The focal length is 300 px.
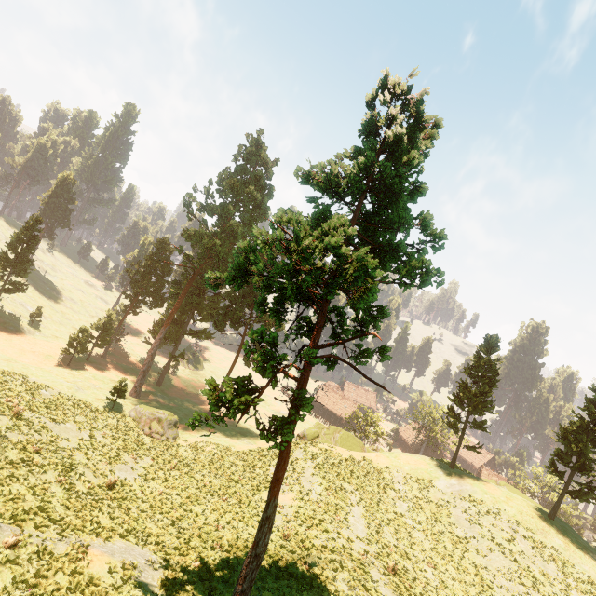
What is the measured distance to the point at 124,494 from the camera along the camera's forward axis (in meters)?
18.4

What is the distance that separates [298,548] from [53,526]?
1283 cm

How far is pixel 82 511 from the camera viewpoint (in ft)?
48.0

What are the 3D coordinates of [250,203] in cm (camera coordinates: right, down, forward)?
(-697, -1373, 4328)

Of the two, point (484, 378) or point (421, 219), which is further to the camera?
point (484, 378)

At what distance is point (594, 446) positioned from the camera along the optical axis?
92.8 ft

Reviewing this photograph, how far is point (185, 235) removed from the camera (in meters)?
47.0

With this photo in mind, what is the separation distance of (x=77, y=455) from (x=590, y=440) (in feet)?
148

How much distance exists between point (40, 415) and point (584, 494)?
48315mm

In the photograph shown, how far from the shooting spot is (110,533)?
14242mm

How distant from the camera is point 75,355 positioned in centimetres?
4831

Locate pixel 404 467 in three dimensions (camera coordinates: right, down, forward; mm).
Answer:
(12199, 19338, 34094)

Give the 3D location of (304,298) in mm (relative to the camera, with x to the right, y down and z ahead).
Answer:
(330, 22, 14062)

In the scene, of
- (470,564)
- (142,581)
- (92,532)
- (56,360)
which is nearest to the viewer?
(142,581)

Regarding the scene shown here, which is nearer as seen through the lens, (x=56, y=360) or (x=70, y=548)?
(x=70, y=548)

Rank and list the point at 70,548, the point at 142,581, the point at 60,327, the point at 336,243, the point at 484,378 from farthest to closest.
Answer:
the point at 60,327, the point at 484,378, the point at 142,581, the point at 70,548, the point at 336,243

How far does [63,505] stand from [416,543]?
83.7ft

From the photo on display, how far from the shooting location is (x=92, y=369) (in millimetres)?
46531

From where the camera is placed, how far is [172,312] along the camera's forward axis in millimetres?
44531

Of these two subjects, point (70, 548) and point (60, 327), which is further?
point (60, 327)

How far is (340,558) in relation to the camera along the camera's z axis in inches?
686

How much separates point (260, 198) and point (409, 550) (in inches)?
1612

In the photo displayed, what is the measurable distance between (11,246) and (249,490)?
48491 millimetres
